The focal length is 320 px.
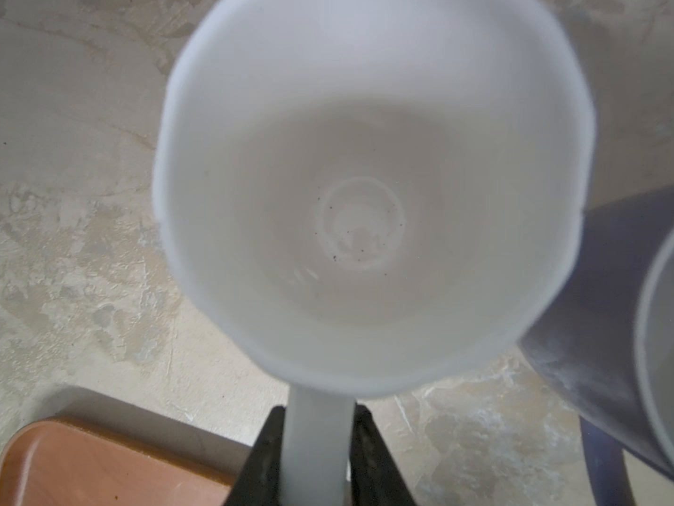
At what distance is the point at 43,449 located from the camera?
0.18 metres

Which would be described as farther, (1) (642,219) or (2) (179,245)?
(1) (642,219)

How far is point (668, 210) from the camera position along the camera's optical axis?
8.4 cm

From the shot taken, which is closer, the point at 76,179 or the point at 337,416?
the point at 337,416

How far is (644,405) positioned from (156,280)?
0.21 metres

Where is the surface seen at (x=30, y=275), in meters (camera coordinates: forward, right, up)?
(0.188, -0.193, -0.013)

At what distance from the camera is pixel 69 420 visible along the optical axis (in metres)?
0.18

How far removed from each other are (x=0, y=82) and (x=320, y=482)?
11.48 inches

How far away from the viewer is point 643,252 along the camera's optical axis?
8.2cm

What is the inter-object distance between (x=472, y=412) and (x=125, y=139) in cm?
24.2

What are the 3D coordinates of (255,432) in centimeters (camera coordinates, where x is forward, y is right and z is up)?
(17.4, -4.5, -9.2)

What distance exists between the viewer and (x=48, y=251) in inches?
7.38

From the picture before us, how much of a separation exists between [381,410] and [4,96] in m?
0.30

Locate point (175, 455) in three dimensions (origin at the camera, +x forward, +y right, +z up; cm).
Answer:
(17.6, -9.1, -10.7)

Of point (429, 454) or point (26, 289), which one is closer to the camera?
point (429, 454)

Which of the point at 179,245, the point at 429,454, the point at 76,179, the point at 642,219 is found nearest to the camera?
the point at 179,245

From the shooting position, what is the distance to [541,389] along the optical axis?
163mm

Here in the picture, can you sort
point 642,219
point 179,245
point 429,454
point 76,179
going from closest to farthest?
point 179,245, point 642,219, point 429,454, point 76,179

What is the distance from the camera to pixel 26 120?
0.19m

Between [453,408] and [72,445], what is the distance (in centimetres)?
21.7

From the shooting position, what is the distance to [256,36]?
0.07 m

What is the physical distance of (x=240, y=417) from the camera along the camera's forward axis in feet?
0.57

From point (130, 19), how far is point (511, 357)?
284 millimetres
